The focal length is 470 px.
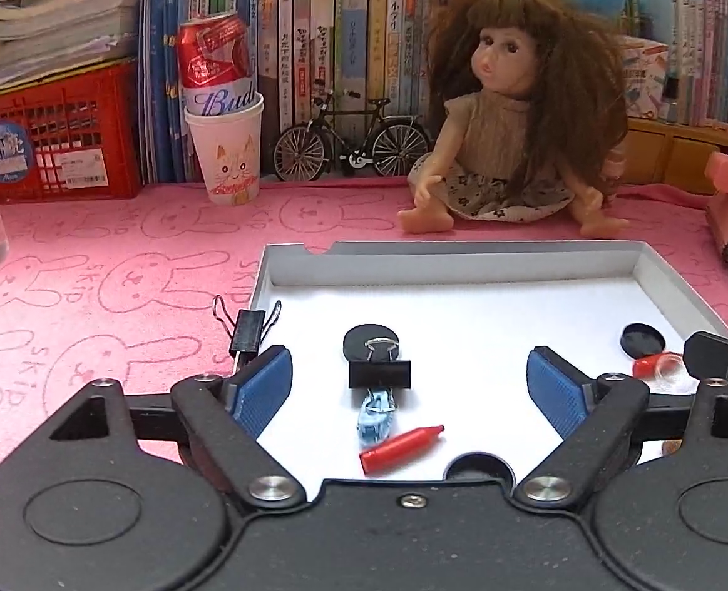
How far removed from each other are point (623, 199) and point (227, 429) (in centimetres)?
53.5

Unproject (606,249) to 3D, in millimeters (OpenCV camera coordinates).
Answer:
(193, -33, 335)

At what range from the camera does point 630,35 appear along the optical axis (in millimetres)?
444

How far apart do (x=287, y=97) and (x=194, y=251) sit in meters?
0.21

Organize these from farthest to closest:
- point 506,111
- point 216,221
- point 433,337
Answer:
point 216,221
point 506,111
point 433,337

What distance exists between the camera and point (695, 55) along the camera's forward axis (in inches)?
16.37

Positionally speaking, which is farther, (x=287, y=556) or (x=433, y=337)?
(x=433, y=337)

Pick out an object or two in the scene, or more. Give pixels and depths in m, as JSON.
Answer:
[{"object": "paper cup", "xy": [225, 150], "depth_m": 0.406}, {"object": "pink bunny-print cloth", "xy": [102, 284], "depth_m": 0.334}, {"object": "red crayon", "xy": [402, 448], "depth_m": 0.216}, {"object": "doll", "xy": [515, 121], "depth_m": 0.387}, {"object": "red crate", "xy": [34, 139], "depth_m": 0.421}, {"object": "shallow white tray", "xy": [452, 258], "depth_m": 0.334}]

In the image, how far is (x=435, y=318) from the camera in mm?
312

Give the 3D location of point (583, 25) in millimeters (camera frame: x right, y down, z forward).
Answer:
(183, -226, 315)

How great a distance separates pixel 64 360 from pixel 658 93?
649 millimetres

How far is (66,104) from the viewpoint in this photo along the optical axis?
0.40 meters

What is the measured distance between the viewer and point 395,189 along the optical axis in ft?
1.58

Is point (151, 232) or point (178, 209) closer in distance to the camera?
point (151, 232)

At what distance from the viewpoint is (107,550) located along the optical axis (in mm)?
47

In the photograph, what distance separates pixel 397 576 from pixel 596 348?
281 millimetres

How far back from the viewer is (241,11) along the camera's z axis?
0.41m

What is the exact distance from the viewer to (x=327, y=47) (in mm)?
446
